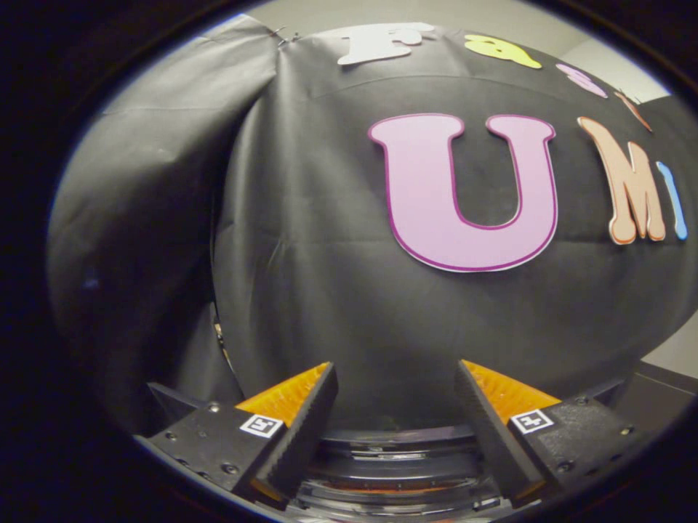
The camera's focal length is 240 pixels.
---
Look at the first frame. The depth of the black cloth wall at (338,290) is 0.322 m.
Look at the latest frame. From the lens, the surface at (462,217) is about 0.281 m away.
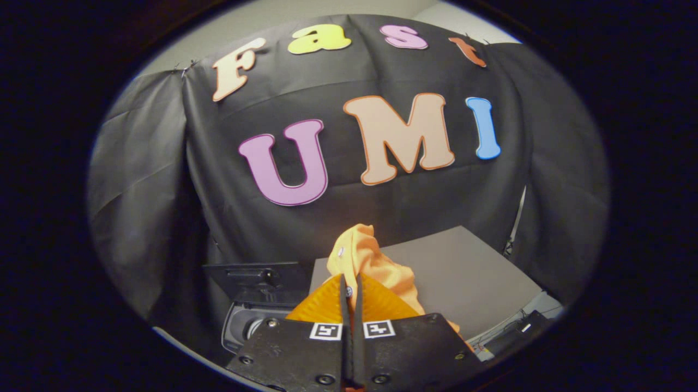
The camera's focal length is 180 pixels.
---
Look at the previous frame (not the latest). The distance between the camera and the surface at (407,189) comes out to 0.302 m.
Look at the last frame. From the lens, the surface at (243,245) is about 0.558 m away.
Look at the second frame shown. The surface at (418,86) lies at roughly 0.394 m from the camera.
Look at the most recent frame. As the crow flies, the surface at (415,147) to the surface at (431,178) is 0.125 m.
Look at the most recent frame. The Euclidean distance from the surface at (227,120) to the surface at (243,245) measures 0.514 m.
